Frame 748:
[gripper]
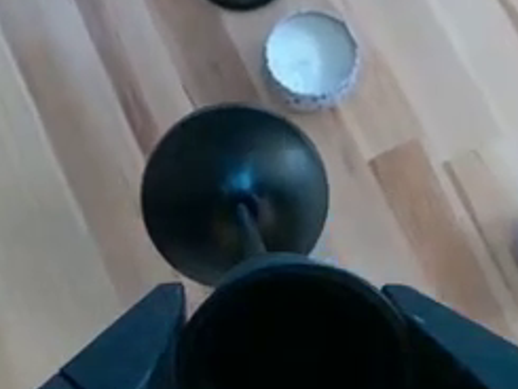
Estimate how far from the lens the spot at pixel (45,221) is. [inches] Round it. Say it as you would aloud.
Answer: twelve inches
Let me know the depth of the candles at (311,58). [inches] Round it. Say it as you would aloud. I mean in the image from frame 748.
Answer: seventeen inches
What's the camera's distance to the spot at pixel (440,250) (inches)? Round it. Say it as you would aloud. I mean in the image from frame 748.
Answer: eighteen inches
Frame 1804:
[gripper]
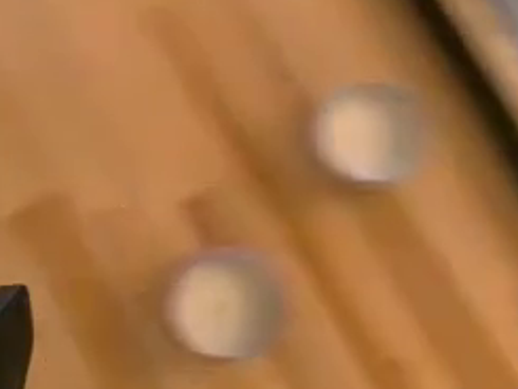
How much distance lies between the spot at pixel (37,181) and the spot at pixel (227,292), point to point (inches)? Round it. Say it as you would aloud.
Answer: five inches
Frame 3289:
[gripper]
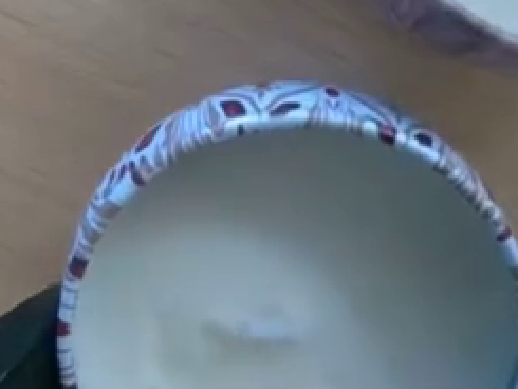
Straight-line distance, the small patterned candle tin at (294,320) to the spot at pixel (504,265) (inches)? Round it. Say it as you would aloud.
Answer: one inch
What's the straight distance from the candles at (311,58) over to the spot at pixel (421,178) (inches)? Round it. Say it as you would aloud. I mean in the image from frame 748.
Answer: four inches
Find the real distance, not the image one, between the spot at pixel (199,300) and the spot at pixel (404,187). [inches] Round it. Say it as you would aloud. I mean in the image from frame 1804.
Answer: six inches
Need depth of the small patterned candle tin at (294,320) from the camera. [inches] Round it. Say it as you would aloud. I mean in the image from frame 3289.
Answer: four inches
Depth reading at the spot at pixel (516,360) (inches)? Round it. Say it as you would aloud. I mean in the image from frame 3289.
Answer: three inches
